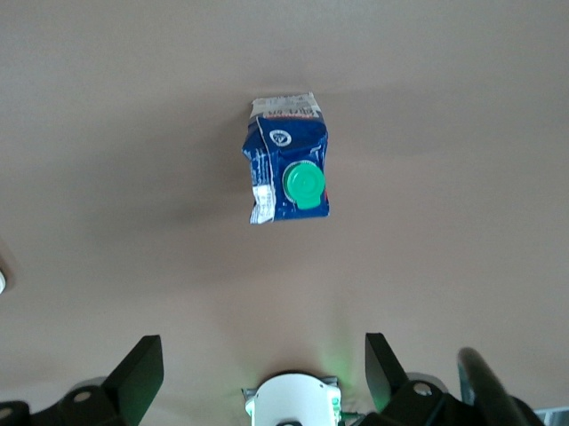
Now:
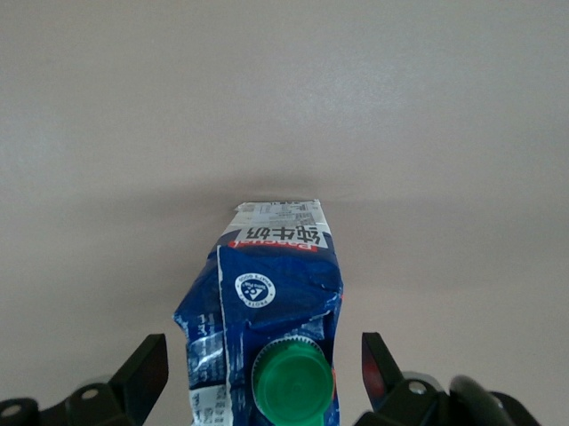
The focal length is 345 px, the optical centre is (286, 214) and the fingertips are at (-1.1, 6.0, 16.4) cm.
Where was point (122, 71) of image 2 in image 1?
out of view
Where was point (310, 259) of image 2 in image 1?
[309, 122]
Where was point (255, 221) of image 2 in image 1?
[269, 108]
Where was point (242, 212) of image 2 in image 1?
[257, 105]
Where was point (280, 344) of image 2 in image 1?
[296, 163]
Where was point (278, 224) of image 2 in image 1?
[286, 108]
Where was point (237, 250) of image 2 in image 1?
[268, 119]
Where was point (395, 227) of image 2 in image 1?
[368, 110]
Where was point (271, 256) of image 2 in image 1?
[287, 122]
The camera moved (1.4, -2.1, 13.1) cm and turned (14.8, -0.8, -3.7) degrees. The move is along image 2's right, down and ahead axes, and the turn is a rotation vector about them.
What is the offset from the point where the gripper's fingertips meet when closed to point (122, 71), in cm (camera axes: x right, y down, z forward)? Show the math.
Same point in image 1: out of view, so can't triangulate
Depth ≈ 29.7 cm
Right of the camera ≈ -14.3 cm
Down from the camera ≈ -12.5 cm
From the fingertips = (right, down, depth) - fingertips = (-14.3, -12.5, 29.7) - (-1.1, 6.0, 16.4) = (-13.2, -18.5, 13.3) cm
If I closed now, would that point be between the fingertips? no
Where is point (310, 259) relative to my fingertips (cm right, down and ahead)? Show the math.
Same point in image 1: (309, 122)
Lens distortion: small
With the camera's turn undone = (309, 122) rotated by (-14.8, 0.8, 3.7) degrees = (316, 215)
Shift in y = 215 - 259 = -44 px
Pixels from centre = 215 - 214 = 1 px
Depth = (focal length * move down - pixels from centre * move ahead) / shift = (345 * (-2.1) - 1 * 13.1) / (-44) = (-724.5 - 13.1) / (-44) = -737.6 / (-44) = 16.8 cm
Right of the camera = (x - centre x) * depth / focal length = (310 - 286) * 16.8 / 345 = 1.2 cm
Down from the camera = (y - centre y) * depth / focal length = (259 - 214) * 16.8 / 345 = 2.2 cm
From the fingertips = (right, down, depth) - fingertips = (1.2, 2.2, 16.8) - (-1.1, 6.0, 16.4) = (2.3, -3.8, 0.4) cm
If I closed now, would that point be between the fingertips? no
